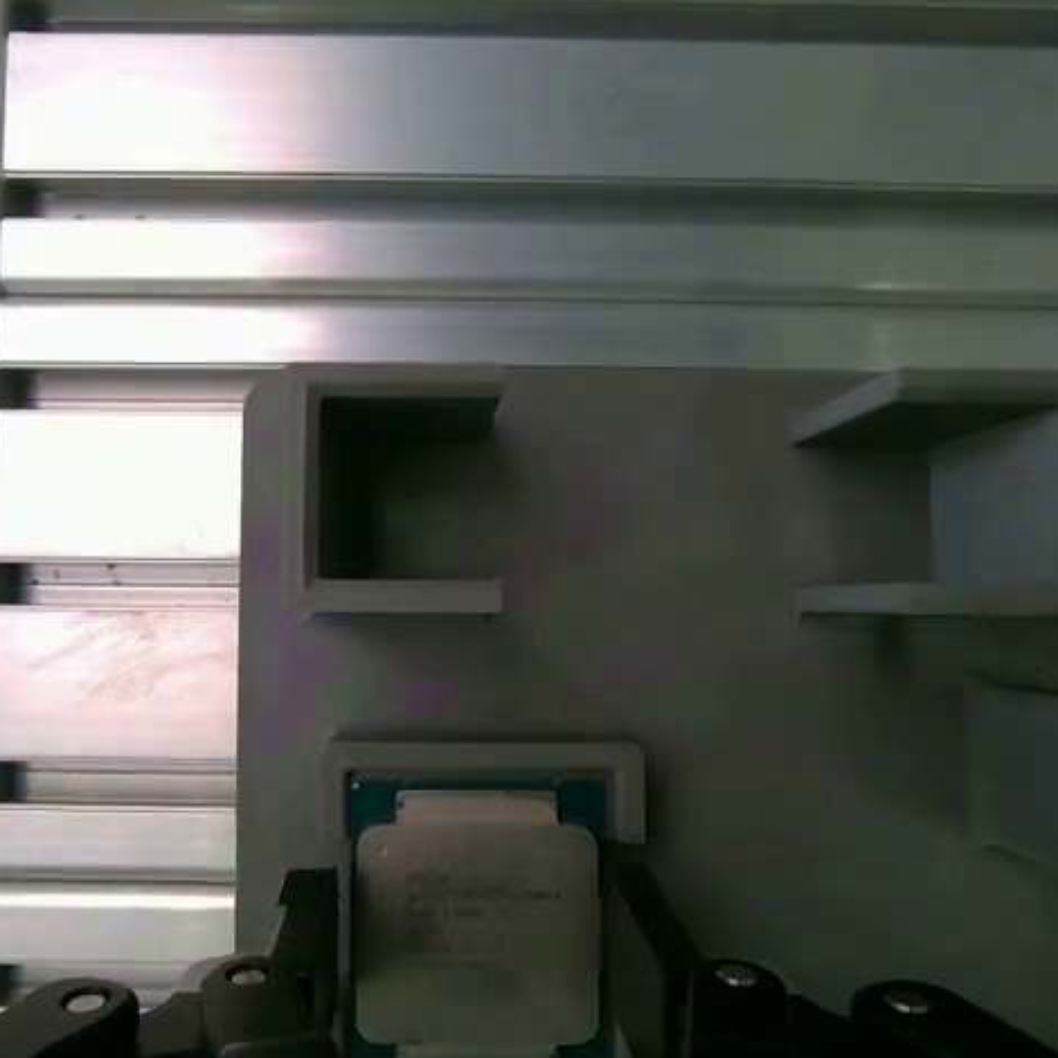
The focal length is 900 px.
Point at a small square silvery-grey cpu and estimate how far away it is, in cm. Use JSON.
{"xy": [476, 915], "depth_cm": 15.1}
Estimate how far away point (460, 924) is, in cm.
15.1
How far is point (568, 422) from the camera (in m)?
0.175
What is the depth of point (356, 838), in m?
0.157
